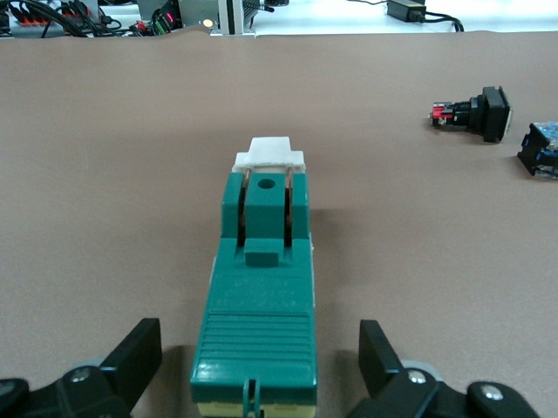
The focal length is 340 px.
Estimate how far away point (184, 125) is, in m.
0.324
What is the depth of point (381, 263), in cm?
19.0
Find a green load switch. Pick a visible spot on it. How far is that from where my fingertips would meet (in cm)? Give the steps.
Where the fingertips would meet: at (260, 340), depth ~ 16.4 cm
Green load switch: at (261, 305), depth ~ 13.3 cm
Ahead = object depth - fingertip depth = 13.3 - 16.4 = -3.1 cm
Right of the fingertips ~ 0.2 cm
Down from the fingertips ~ -2.6 cm
Straight-line distance = sqrt(ahead**2 + right**2 + down**2) = sqrt((-3.1)**2 + 0.2**2 + (-2.6)**2) = 4.1 cm
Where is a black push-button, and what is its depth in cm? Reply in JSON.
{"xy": [474, 114], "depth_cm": 30.3}
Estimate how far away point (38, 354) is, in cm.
14.8
